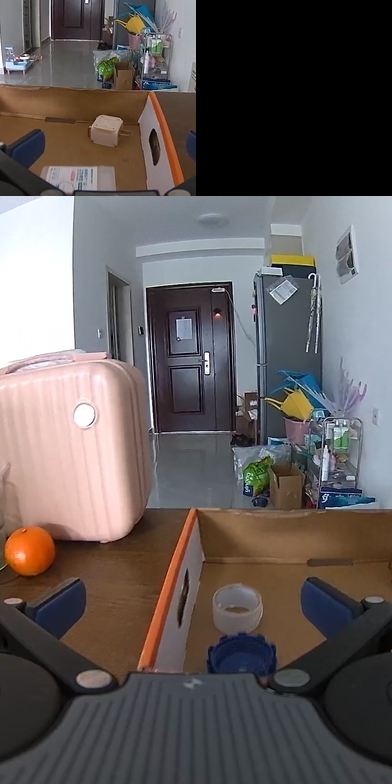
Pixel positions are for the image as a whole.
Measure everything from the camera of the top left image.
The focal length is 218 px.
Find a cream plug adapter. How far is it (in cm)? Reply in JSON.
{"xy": [107, 130], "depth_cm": 32.5}
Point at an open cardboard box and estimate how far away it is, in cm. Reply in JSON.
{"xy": [63, 103], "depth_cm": 38.4}
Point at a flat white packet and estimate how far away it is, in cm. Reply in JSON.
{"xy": [79, 178], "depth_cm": 21.4}
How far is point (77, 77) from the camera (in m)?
2.800
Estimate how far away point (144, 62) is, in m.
2.001
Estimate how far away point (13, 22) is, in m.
2.838
